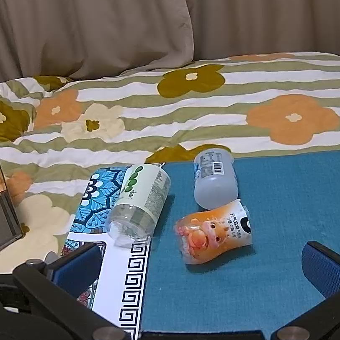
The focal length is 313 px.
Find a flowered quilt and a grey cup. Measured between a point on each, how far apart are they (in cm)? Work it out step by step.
Flowered quilt: at (165, 109), depth ≈ 108.4 cm
Grey cup: at (214, 179), depth ≈ 41.3 cm
Gap across the image ≈ 27.3 cm
Depth gap = 108.4 − 41.3 = 67.1 cm
Total distance = √(gap across the image² + depth gap²) = √(27.3² + 67.1²) = 72.4 cm
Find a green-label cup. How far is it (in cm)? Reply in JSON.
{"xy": [140, 204], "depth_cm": 39.0}
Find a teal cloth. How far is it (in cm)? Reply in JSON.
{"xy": [291, 218], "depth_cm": 41.5}
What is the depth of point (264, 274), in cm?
35.6
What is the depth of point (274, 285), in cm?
34.3
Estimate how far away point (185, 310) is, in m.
0.332
